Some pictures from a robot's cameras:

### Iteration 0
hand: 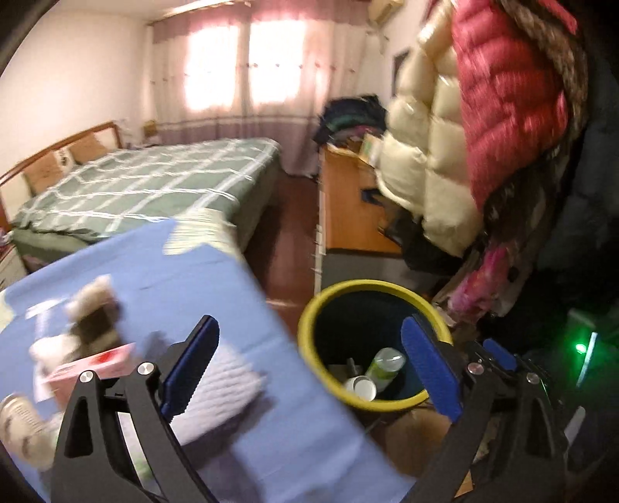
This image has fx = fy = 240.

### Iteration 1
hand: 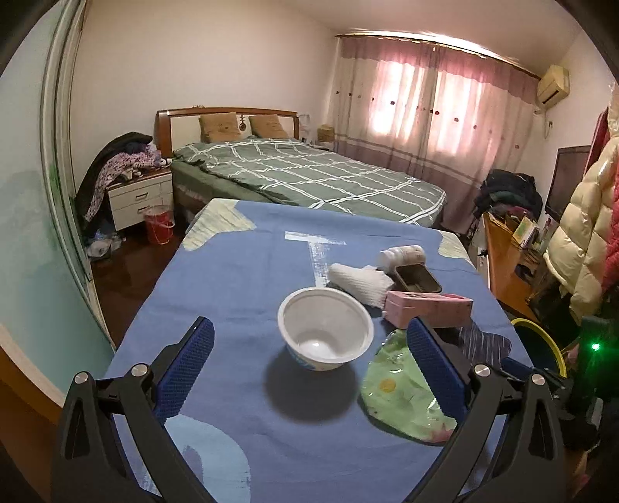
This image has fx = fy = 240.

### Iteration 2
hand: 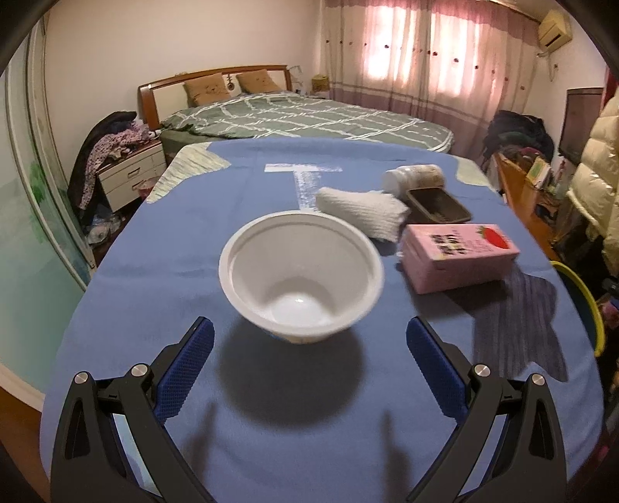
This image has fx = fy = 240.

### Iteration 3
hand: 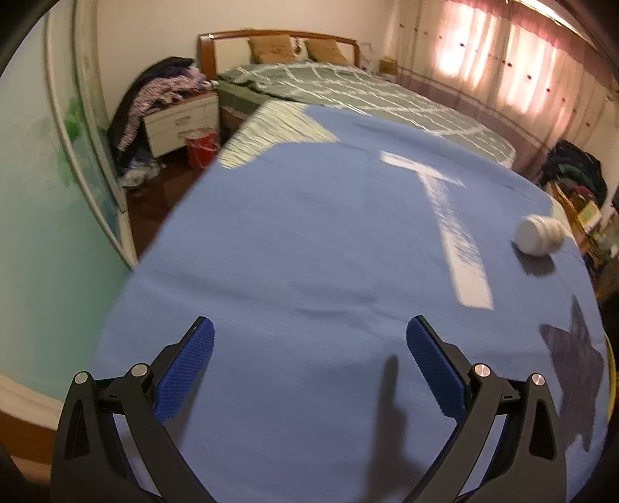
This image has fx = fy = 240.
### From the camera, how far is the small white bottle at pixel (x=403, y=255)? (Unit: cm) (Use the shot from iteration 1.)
38.1 centimeters

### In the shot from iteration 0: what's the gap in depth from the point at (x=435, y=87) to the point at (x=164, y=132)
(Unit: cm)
235.7 centimeters

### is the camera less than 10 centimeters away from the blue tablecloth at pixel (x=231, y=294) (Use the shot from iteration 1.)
No

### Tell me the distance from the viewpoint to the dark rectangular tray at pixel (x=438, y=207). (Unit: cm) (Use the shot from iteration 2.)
27.4 centimeters

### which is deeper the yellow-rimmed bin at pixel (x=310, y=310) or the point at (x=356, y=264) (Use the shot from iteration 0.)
The point at (x=356, y=264)

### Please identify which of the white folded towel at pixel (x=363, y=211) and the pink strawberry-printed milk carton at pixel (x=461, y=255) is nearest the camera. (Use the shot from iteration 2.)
The pink strawberry-printed milk carton

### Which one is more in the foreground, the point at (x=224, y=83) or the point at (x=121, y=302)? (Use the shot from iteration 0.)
The point at (x=121, y=302)

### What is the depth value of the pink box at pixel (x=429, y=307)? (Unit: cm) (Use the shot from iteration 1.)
26.8 centimeters

